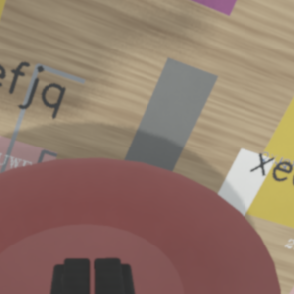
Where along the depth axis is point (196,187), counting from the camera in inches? 6.9
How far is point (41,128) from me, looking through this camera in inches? 6.8
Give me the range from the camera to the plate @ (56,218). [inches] 7.2
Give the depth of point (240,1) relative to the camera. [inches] 6.7
